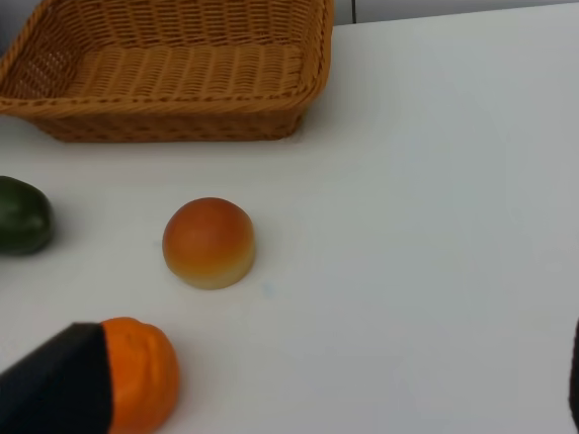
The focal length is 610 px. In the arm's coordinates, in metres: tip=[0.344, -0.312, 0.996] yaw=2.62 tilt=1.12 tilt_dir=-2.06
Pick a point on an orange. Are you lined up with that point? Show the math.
Orange: at (137, 374)
Spot straight below the gripper: below the picture
Gap right in the picture ≈ -0.114 m
Gap up in the picture ≈ 0.097 m
Picture right, in the arm's axes = (cos(yaw), sin(yaw)) = (cos(2.62), sin(2.62)) = (-0.867, 0.498)
Picture up, in the arm's axes = (-sin(yaw), cos(yaw)) = (-0.498, -0.867)
Move = gap right · picture right + gap up · picture up = -0.114 · (-0.867, 0.498) + 0.097 · (-0.498, -0.867) = (0.051, -0.141) m
New position = tip + move = (0.344, -0.312) + (0.051, -0.141) = (0.395, -0.453) m
Length of the move = √(0.051² + (-0.141)²) = 0.150 m
Lined up (within 0.02 m)? 0.150 ≥ 0.02, so no
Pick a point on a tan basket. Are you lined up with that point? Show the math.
Tan basket: at (172, 125)
Spot straight below the gripper: below the picture
Gap right in the picture ≈ -0.141 m
Gap up in the picture ≈ 0.345 m
Picture right, in the arm's axes = (cos(yaw), sin(yaw)) = (cos(2.62), sin(2.62)) = (-0.867, 0.498)
Picture up, in the arm's axes = (-sin(yaw), cos(yaw)) = (-0.498, -0.867)
Move = gap right · picture right + gap up · picture up = -0.141 · (-0.867, 0.498) + 0.345 · (-0.498, -0.867) = (-0.050, -0.369) m
New position = tip + move = (0.344, -0.312) + (-0.050, -0.369) = (0.294, -0.681) m
Length of the move = √((-0.050)² + (-0.369)²) = 0.372 m
Lined up (within 0.02 m)? 0.372 ≥ 0.02, so no
